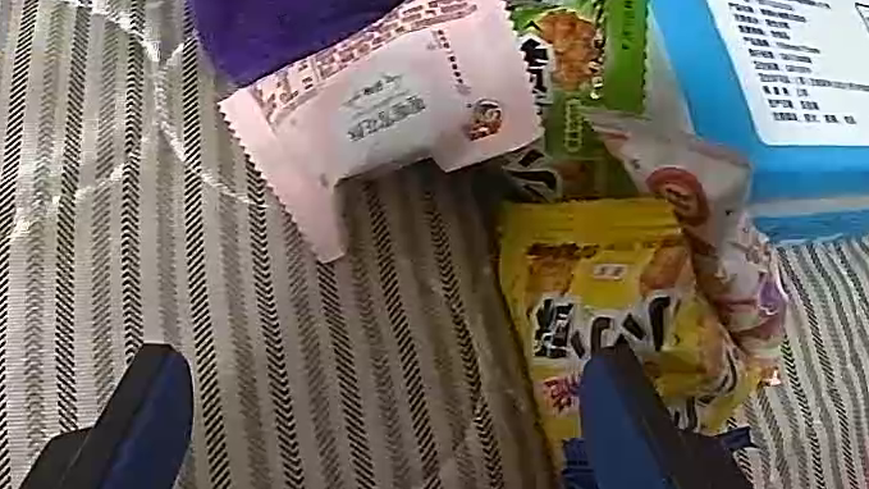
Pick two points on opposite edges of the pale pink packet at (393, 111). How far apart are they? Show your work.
Physical size ≈ 7.0 cm
Endpoints: (270, 186), (514, 38)
Size in pixels = √((514 - 270)² + (186 - 38)²) = 285 px
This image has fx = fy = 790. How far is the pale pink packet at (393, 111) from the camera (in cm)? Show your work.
Distance = focal length × physical size / size in pixels = 790 × 7.0 / 285 = 19.4 cm
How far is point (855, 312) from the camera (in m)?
0.24
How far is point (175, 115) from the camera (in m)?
0.20
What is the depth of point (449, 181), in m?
0.22
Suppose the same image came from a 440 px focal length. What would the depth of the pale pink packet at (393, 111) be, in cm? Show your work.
Distance = focal length × physical size / size in pixels = 440 × 7.0 / 285 = 10.8 cm
